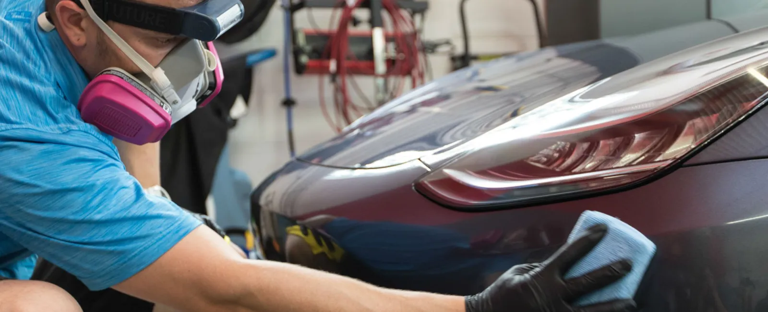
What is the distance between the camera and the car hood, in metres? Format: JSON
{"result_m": 1.62}
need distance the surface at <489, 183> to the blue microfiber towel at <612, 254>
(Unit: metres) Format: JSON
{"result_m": 0.21}
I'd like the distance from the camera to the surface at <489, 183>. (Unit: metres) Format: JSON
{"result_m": 1.30}
